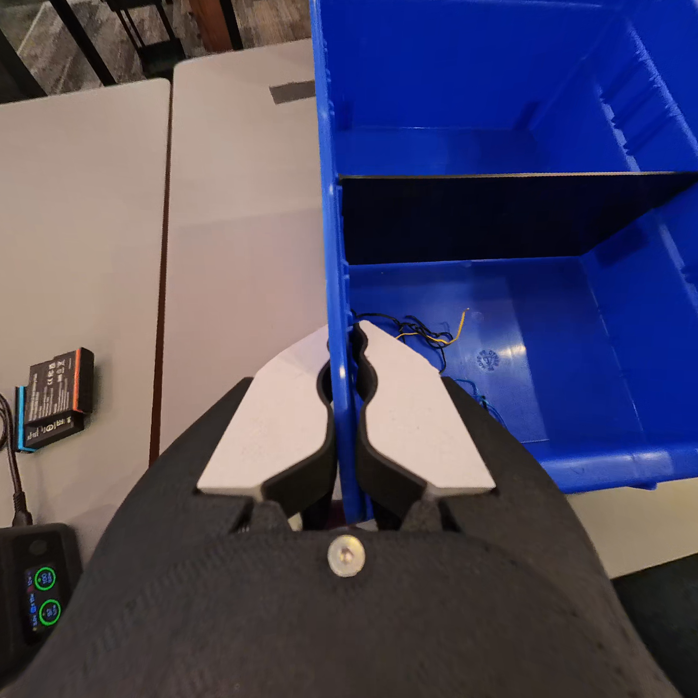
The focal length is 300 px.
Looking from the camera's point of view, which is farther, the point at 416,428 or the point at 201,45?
the point at 201,45

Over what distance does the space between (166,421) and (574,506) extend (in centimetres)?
28.8

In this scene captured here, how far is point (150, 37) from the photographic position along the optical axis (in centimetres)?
220.2

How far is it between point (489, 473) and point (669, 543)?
212 millimetres

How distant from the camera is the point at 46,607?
16.3 cm

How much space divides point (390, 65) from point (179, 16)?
3.458m

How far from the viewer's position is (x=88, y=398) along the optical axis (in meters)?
0.237

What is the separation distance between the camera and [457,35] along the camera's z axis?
195 mm

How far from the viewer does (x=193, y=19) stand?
89.44 inches

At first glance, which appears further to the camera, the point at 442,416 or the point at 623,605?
the point at 623,605

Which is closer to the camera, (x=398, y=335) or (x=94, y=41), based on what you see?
(x=398, y=335)

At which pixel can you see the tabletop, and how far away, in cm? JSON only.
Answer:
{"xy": [239, 224], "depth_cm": 31.8}

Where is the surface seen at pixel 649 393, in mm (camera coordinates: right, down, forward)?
(181, 27, 180)

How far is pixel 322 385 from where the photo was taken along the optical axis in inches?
3.67

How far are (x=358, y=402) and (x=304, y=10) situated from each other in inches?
132.54

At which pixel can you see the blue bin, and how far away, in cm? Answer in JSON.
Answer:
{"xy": [593, 471], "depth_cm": 12.5}

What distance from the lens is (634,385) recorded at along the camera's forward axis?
18.7cm

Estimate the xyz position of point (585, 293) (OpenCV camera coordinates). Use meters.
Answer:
(0.165, -0.038, 0.209)

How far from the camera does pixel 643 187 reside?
0.155 metres
